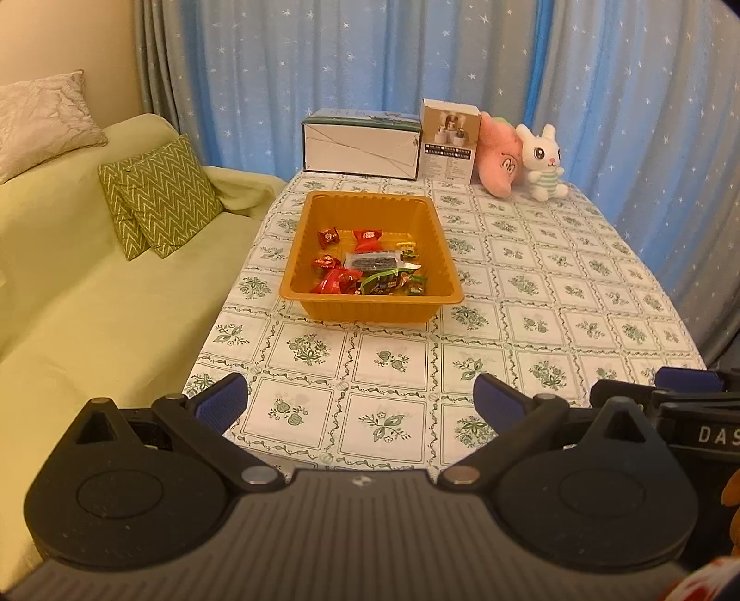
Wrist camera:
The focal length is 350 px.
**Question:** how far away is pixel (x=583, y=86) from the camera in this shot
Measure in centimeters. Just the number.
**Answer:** 65.8

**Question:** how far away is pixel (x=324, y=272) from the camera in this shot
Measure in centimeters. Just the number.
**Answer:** 48.6

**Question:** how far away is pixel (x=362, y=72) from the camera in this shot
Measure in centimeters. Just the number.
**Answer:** 89.1

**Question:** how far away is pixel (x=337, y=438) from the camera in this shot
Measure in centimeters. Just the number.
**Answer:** 30.7

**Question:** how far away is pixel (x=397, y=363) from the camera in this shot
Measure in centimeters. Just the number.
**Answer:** 37.7

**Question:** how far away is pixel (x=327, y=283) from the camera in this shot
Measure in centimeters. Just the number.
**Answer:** 43.1

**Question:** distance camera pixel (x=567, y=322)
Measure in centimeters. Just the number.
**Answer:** 42.8

